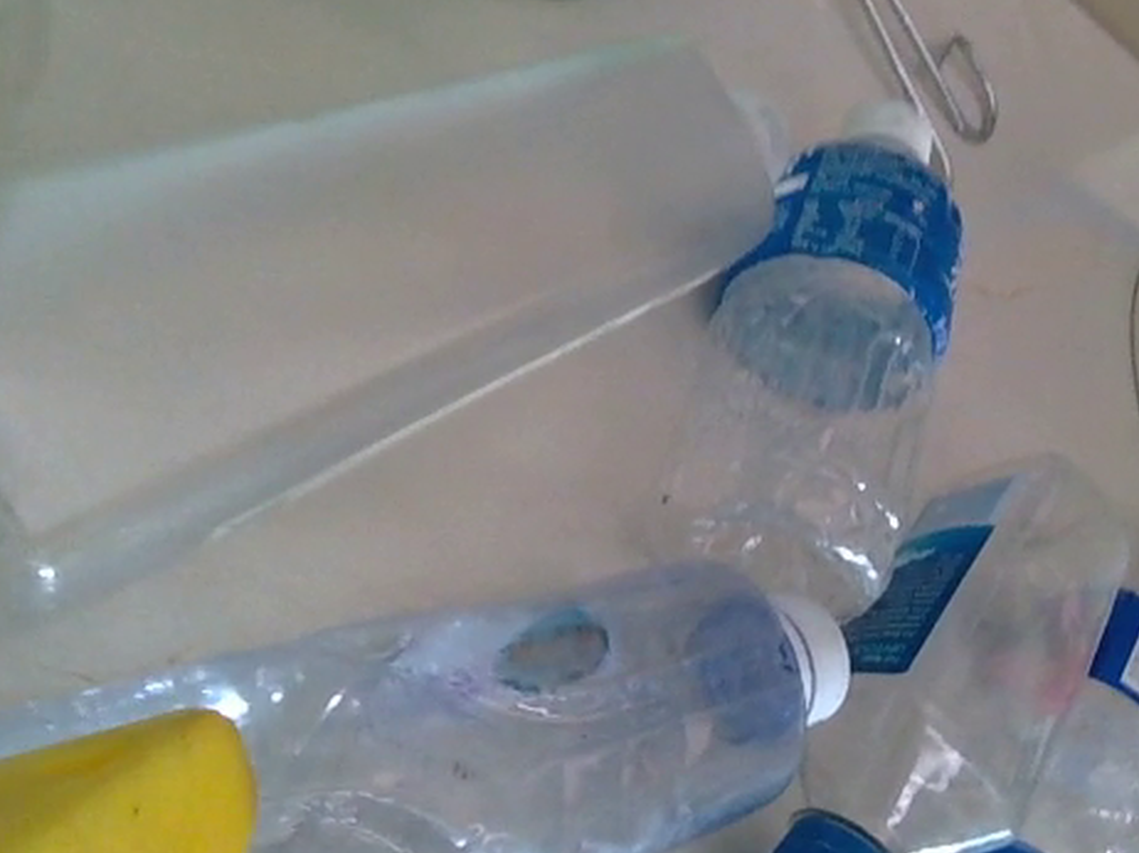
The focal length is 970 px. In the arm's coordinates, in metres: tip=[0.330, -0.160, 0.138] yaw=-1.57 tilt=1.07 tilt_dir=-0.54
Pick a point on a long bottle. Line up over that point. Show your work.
Long bottle: pixel (459, 829)
Going straight down, the gripper lands at: (380, 779)
Gap right in the image ≈ 0.012 m
Gap up in the image ≈ -0.007 m
Image right, in the arm's axes = (cos(yaw), sin(yaw)) = (cos(-1.57), sin(-1.57)) = (0.001, -1.000)
Image up, in the arm's axes = (-sin(yaw), cos(yaw)) = (1.000, 0.001)
Move = gap right × image right + gap up × image up = 0.012 × (0.001, -1.000) + (-0.007) × (1.000, 0.001) = (-0.007, -0.012) m
New position = tip + move = (0.330, -0.160) + (-0.007, -0.012) = (0.323, -0.172) m
Distance to move = √((-0.007)² + (-0.012)²) = 0.014 m
Lined up to begin with (within 0.02 m)? 0.014 < 0.02, so yes
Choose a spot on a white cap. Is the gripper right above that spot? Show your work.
White cap: pixel (809, 627)
Going straight down, the gripper lands at: (380, 779)
Gap right in the image ≈ 0.095 m
Gap up in the image ≈ 0.034 m
Image right, in the arm's axes = (cos(yaw), sin(yaw)) = (cos(-1.57), sin(-1.57)) = (0.001, -1.000)
Image up, in the arm's axes = (-sin(yaw), cos(yaw)) = (1.000, 0.001)
Move = gap right × image right + gap up × image up = 0.095 × (0.001, -1.000) + 0.034 × (1.000, 0.001) = (0.034, -0.095) m
New position = tip + move = (0.330, -0.160) + (0.034, -0.095) = (0.364, -0.255) m
Distance to move = √(0.034² + (-0.095)²) = 0.101 m
Lined up (within 0.02 m)? 0.101 ≥ 0.02, so no
